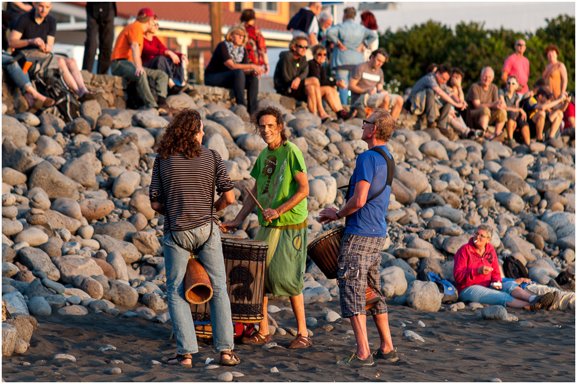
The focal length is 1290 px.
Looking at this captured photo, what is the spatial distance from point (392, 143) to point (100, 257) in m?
10.6

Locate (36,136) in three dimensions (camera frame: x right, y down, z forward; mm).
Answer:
(-3585, -787, 18281)

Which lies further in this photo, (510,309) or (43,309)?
(510,309)

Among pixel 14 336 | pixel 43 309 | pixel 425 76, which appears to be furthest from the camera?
pixel 425 76

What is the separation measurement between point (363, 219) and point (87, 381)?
2560mm

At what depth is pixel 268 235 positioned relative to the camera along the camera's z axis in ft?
34.0

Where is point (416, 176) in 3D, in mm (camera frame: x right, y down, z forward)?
(2192, -267, 22078)

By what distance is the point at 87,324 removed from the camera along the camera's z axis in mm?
11359

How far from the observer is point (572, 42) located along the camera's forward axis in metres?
51.7

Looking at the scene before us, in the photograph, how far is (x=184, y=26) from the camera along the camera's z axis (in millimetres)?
48937

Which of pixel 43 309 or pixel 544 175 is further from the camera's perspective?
pixel 544 175

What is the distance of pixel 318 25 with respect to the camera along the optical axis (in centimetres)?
2827

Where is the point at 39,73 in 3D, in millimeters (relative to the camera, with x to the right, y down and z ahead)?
(-3835, -1831, 19828)

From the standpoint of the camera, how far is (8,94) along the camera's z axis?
64.3 feet

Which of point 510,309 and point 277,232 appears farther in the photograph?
point 510,309

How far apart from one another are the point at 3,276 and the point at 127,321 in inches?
63.3

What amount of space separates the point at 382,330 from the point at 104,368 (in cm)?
223

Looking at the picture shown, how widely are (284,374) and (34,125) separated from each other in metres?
11.2

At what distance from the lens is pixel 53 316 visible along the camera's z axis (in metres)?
11.6

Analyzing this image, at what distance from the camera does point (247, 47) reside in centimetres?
2448

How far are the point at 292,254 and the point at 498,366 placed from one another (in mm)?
1836

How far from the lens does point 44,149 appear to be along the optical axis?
17984 mm

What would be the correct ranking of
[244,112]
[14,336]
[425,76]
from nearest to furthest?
[14,336] → [244,112] → [425,76]
